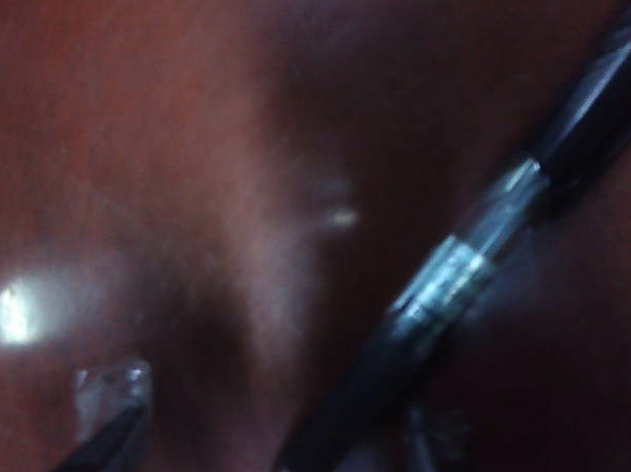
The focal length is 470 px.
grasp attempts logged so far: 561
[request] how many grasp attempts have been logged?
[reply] 561 grasp attempts have been logged so far.
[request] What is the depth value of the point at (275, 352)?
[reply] 0.108 meters
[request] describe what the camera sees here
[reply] A dark pen-like object with a silvery band runs diagonally on the right, with dark gripper tips wrapped in something clear at the bottom edge.
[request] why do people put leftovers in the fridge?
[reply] The cold slows down bacteria, so the food keeps longer.
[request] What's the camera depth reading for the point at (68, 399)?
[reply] 0.123 meters
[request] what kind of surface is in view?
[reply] a shiny reddish-brown surface
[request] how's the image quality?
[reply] It's dim and blurry, with some bright glare at the left.
